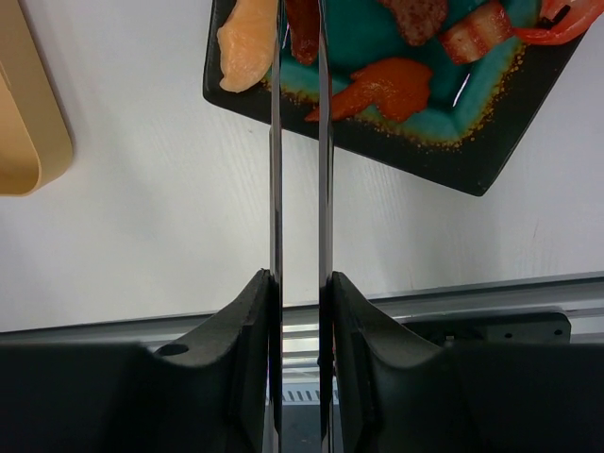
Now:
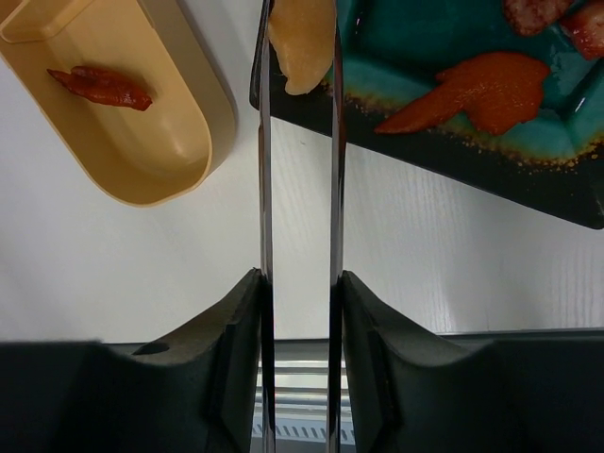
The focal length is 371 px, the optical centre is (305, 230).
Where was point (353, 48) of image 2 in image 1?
[288, 53]
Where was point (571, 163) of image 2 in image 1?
[457, 145]
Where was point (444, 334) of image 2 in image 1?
[378, 296]
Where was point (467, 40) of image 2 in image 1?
[373, 48]
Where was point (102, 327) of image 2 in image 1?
[71, 309]
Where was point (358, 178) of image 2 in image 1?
[297, 161]
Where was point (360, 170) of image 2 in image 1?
[299, 154]
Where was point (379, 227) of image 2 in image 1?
[317, 203]
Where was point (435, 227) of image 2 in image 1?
[362, 202]
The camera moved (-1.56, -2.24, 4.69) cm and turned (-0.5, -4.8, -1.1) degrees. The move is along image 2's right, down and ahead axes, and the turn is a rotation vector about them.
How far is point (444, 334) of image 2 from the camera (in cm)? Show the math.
Same point in image 1: (378, 296)
Lens distortion: small
Without the rotation = (378, 296) rotated by (0.5, 4.8, 1.1) degrees = (409, 296)
Shift in y = 296 - 334 = -38 px
Pixels from centre = 296 - 230 = 66 px
Depth = (focal length · move down - pixels from centre · move ahead) / shift = (371 · (-2.24) - 66 · 4.69) / (-38) = (-831.04 - 309.54) / (-38) = -1140.58 / (-38) = 30.0 cm
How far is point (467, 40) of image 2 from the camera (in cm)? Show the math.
Same point in image 1: (373, 48)
Lens distortion: small
Without the rotation = (373, 48) rotated by (0.5, 4.8, 1.1) degrees = (410, 42)
Shift in x = 410 - 467 = -57 px
Pixels from centre = 410 - 305 = 105 px
Depth = (focal length · move right - pixels from centre · move ahead) / shift = (371 · (-1.56) - 105 · 4.69) / (-57) = (-578.76 - 492.45) / (-57) = -1071.21 / (-57) = 18.8 cm
